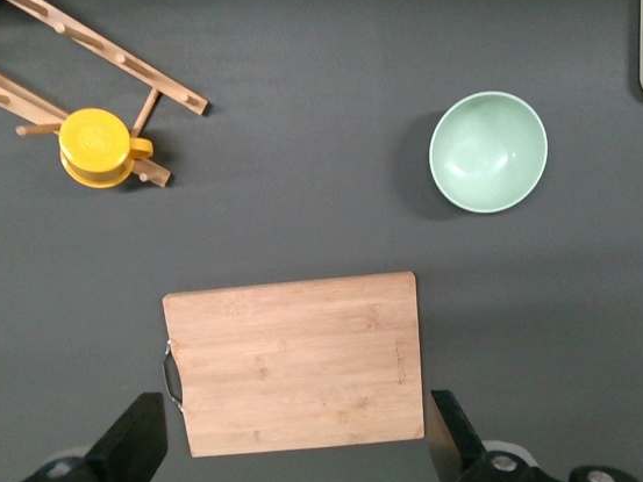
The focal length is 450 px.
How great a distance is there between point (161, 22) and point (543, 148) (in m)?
0.473

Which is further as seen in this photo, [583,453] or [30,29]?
[583,453]

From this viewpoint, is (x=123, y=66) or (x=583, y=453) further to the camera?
(x=583, y=453)

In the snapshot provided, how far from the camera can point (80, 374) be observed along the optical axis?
2.049 ft

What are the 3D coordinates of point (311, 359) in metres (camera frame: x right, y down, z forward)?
(-0.014, 0.159, 0.602)

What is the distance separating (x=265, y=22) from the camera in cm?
54.0

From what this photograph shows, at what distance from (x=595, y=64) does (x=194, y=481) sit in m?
0.778

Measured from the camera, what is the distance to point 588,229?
580 millimetres

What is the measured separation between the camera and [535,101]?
55.2cm

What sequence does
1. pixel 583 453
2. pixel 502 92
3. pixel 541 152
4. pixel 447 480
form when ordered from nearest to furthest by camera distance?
1. pixel 447 480
2. pixel 541 152
3. pixel 502 92
4. pixel 583 453

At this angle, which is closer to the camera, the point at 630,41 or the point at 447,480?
the point at 447,480

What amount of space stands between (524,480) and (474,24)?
55.7cm

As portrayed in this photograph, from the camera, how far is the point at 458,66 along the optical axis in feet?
1.792

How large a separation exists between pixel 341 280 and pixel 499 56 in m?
0.336

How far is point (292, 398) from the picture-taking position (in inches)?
24.14

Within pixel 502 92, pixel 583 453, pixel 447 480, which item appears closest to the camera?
pixel 447 480

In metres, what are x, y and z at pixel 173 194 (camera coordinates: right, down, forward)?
(-0.189, -0.059, 0.578)

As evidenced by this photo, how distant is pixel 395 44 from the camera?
543 millimetres

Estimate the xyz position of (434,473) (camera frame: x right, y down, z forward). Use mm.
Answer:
(164, 339, 644)

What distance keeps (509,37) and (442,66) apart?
0.284 ft

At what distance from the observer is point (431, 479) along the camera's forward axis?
0.646 meters

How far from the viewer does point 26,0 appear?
467 millimetres

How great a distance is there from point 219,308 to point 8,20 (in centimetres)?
42.9
